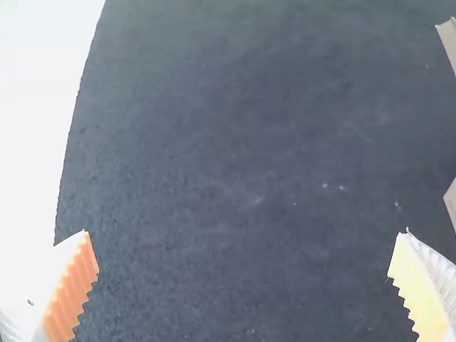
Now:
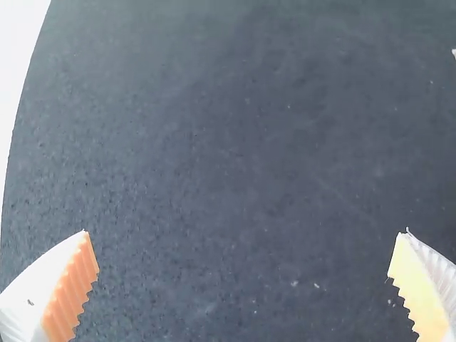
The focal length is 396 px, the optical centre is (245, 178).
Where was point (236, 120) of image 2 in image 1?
[280, 82]
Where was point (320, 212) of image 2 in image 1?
[344, 144]
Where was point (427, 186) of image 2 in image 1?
[423, 134]
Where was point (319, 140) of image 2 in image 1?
[342, 98]
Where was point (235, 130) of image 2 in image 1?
[279, 88]
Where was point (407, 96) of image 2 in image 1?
[408, 74]
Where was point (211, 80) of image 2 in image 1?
[259, 55]
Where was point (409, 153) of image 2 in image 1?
[409, 111]
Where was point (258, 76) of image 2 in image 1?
[296, 54]
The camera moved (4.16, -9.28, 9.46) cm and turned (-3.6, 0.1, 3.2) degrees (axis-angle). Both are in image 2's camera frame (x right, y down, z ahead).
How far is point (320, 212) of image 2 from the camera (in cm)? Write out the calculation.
In image 1: (344, 144)
Lens distortion: small
Corrected for the turn = (344, 144) rotated by (3.6, -0.1, -3.2) degrees = (341, 113)
Parallax in y = 113 - 212 = -99 px
Pixels from centre = 113 - 178 = -65 px
Depth = (focal length * move down - pixels from centre * move ahead) / parallax = (396 * (-9.28) - (-65) * 9.46) / (-99) = (-3674.88 - (-614.9)) / (-99) = -3059.98 / (-99) = 30.9 cm
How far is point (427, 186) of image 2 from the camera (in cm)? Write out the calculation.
In image 1: (423, 134)
Lens distortion: too large to triangulate
Estimated depth: about 30.3 cm
